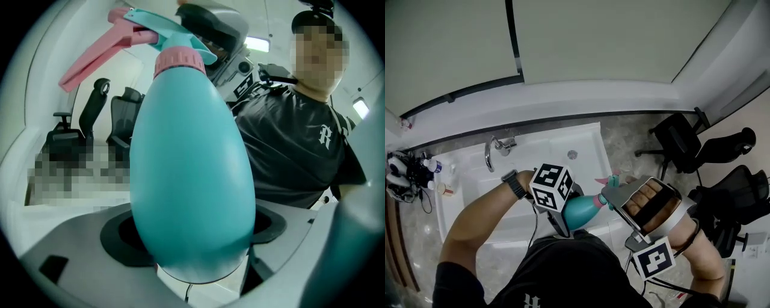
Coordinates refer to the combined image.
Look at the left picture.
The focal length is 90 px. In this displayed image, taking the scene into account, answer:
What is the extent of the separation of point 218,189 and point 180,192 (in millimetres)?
24

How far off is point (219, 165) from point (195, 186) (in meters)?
0.02

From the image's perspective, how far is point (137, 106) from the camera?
117.4cm

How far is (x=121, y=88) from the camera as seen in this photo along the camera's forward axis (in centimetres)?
117.9

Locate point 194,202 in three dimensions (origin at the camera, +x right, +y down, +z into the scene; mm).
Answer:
(-1, 30, 53)

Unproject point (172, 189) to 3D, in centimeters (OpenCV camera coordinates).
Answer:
(-1.5, 2.2, 5.4)

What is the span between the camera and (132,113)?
44.29 inches

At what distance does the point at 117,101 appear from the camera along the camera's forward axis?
772 mm

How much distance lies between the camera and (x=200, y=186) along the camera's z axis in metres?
0.06

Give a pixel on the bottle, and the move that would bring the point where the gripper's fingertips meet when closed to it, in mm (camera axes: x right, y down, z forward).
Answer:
(190, 174), offset (-11, -41, -55)

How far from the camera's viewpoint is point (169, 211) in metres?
0.05

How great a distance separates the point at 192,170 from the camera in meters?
0.06

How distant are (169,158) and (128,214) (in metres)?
0.06

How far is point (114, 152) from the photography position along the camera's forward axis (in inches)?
34.37

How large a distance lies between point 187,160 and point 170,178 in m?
0.02
